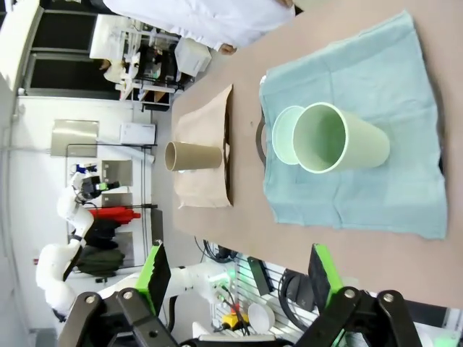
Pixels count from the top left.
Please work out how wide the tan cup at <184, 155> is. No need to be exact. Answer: It measures about 7 centimetres.
